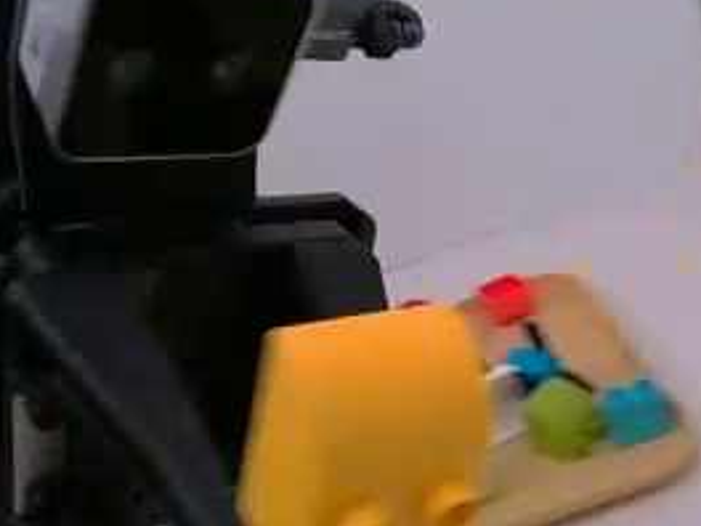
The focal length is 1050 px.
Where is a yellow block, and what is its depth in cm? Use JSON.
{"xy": [373, 415], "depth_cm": 14.2}
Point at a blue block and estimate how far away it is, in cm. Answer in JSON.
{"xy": [532, 362], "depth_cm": 61.1}
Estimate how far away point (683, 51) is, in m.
0.85
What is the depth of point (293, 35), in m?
0.19
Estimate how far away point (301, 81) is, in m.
0.80
